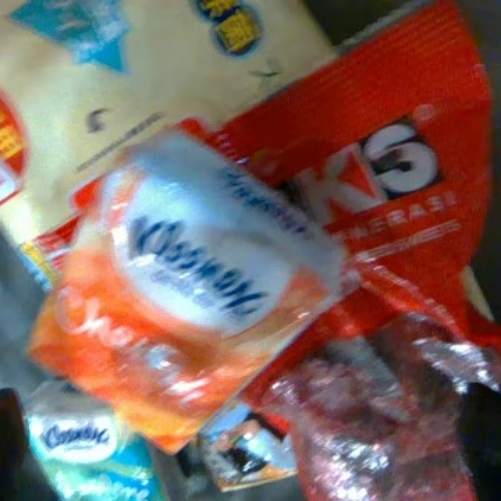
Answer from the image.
yellow packet position in the image = (x=50, y=84)
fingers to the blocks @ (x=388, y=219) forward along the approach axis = Not in frame.
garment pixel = Garment not found.
